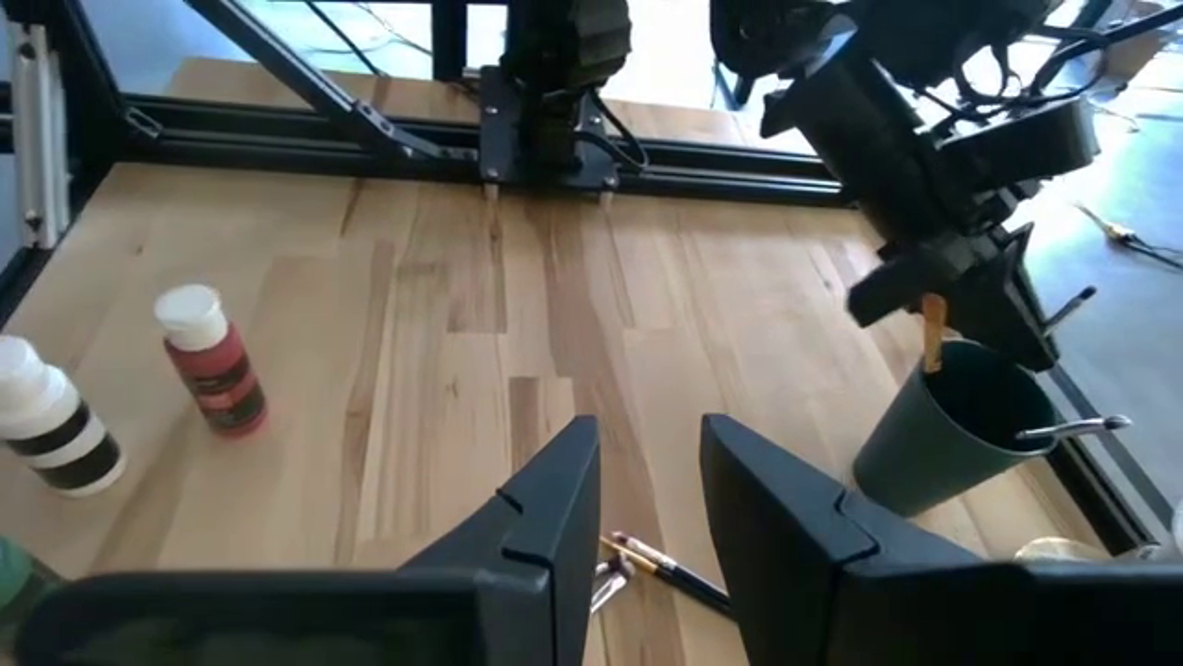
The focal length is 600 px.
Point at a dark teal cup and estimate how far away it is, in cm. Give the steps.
Position in the image: (943, 443)
Endpoints: (855, 463), (1034, 379)
Apparent span = √((1034 - 855)² + (463 - 379)²) = 198 px
Real span ≈ 11.8 cm
Depth = focal length × real span / apparent span = 600 × 11.8 / 198 = 35.8 cm
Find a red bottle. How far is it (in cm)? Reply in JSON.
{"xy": [204, 343], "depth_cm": 29.8}
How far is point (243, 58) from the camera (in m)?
0.621
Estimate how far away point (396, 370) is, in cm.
40.6
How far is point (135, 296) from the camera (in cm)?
40.6
